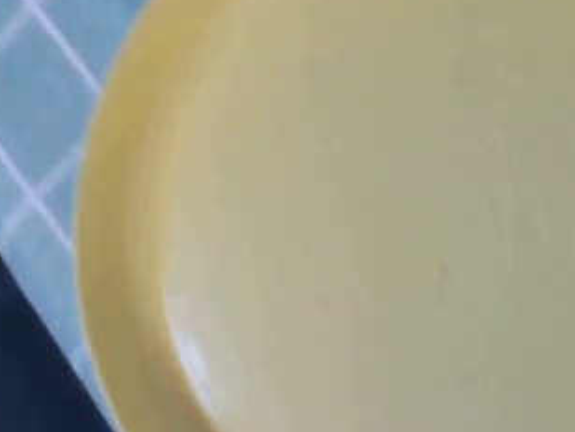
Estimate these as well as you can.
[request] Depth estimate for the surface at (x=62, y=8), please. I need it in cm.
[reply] Seen from the camera, the surface at (x=62, y=8) lies at a depth of 38.6 centimetres.
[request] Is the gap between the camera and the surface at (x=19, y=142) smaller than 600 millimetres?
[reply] yes
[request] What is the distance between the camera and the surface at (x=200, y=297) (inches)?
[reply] Seen from the camera, the surface at (x=200, y=297) lies at a depth of 13.8 inches.
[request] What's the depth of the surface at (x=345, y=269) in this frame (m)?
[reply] The camera is separated from the surface at (x=345, y=269) by 0.334 metres.
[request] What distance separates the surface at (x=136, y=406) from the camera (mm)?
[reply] The surface at (x=136, y=406) appears at a camera distance of 349 millimetres.
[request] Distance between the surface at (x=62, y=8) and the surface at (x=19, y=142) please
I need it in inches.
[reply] The straight-line distance between the surface at (x=62, y=8) and the surface at (x=19, y=142) is 1.9 inches.
